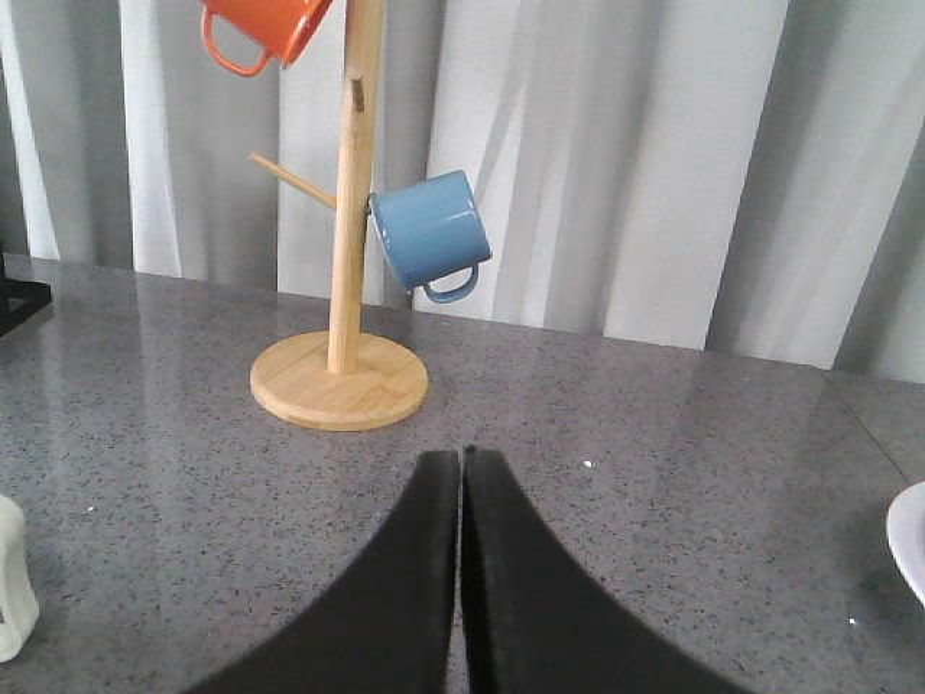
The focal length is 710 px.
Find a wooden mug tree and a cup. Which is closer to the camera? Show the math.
Wooden mug tree: at (338, 379), depth ~ 52.3 cm
Cup: at (428, 224), depth ~ 46.4 cm
Comparison: 46.4 < 52.3
Closer: cup
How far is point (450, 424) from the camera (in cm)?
51.0
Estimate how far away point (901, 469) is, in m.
0.531
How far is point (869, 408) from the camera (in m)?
0.613
